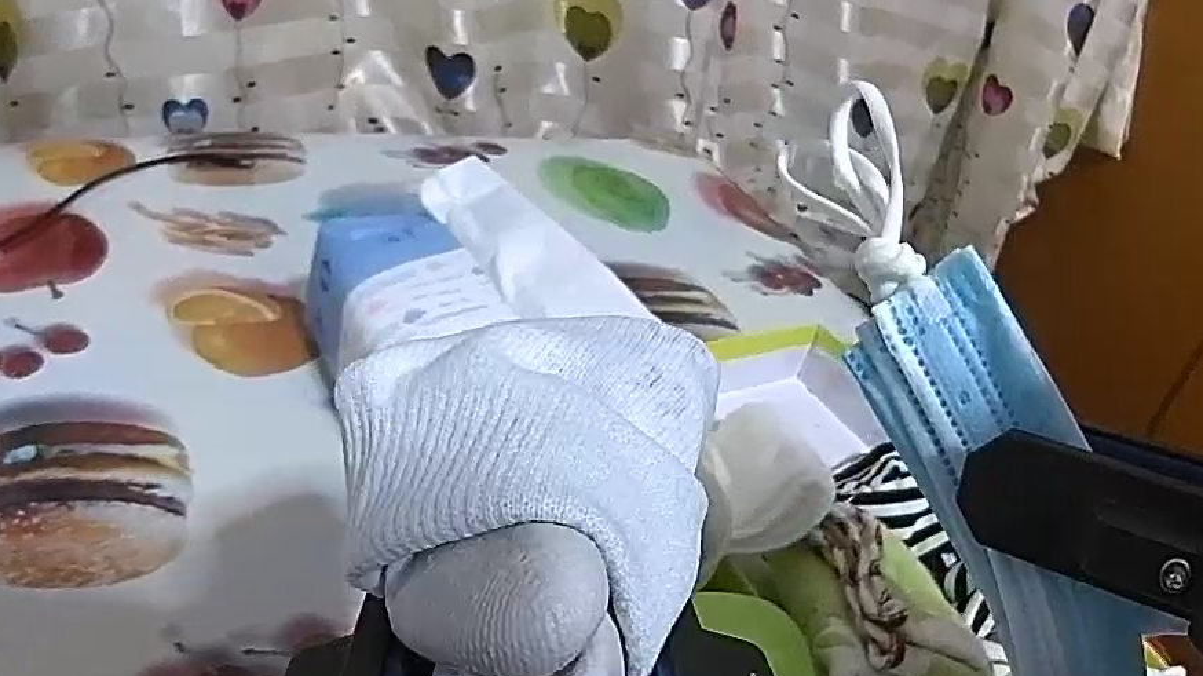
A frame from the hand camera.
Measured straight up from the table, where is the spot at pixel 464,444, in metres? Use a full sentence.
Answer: Measured up from the table, the spot at pixel 464,444 is at 0.171 m.
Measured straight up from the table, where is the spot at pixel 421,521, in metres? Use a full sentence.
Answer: Relative to the table, the height of the spot at pixel 421,521 is 0.166 m.
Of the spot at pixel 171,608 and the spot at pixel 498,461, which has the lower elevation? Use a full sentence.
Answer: Of the spot at pixel 171,608 and the spot at pixel 498,461, the spot at pixel 171,608 is lower.
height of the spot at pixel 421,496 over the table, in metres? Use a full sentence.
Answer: Relative to the table, the height of the spot at pixel 421,496 is 0.167 m.
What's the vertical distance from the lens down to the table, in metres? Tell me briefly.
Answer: The camera is 0.235 m above the table.
